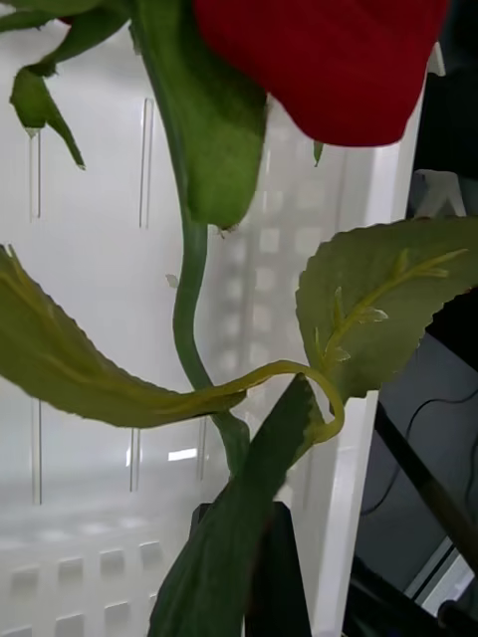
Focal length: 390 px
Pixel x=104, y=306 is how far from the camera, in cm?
23.8 centimetres
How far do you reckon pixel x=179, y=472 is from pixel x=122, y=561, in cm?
6.5 centimetres
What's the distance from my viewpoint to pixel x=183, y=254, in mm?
237 millimetres
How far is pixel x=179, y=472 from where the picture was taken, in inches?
11.0 inches
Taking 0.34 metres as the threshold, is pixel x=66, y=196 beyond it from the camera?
nope
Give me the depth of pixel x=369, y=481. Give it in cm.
145.8 centimetres
